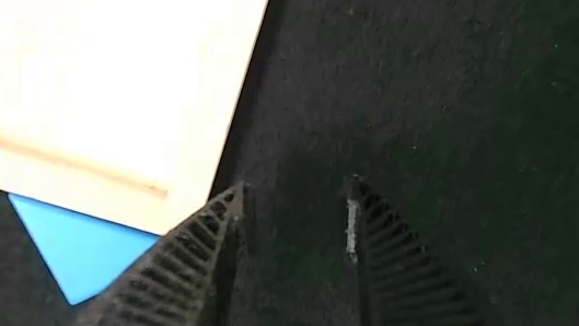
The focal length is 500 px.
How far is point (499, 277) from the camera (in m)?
0.154
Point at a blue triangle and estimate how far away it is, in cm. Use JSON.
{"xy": [83, 249], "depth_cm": 13.8}
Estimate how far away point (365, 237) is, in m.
0.108
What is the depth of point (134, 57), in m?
0.137
